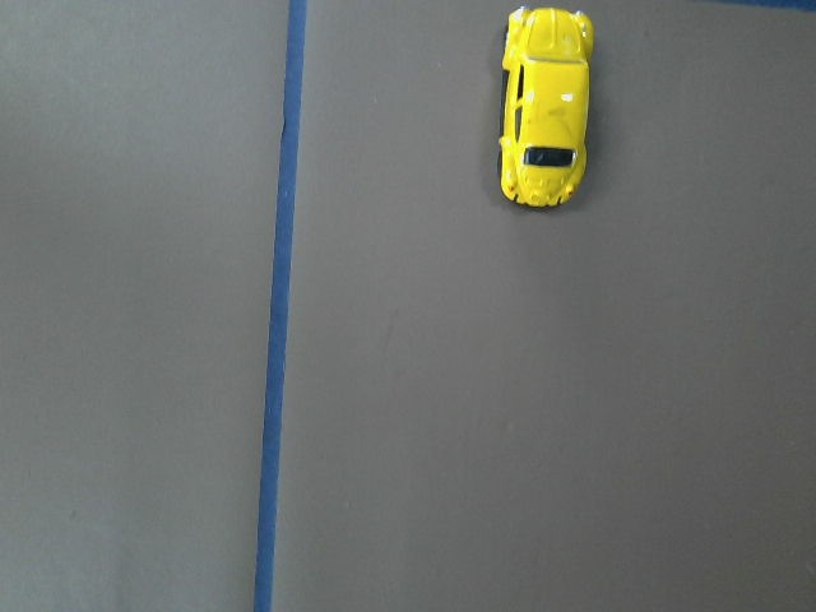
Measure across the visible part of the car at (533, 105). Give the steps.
Real size ≈ 4.7 cm
Edge pixels: (502, 104), (586, 109)
Apparent size = sqrt((586 - 502)^2 + (109 - 104)^2) = 84 px
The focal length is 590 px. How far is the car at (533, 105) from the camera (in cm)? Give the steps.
Depth = focal length * real size / apparent size = 590 * 4.7 / 84 = 33.0 cm
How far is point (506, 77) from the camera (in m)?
0.34
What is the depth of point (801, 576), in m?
0.35
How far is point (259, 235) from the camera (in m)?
0.34
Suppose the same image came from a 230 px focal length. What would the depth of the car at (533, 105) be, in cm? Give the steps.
Depth = focal length * real size / apparent size = 230 * 4.7 / 84 = 12.9 cm
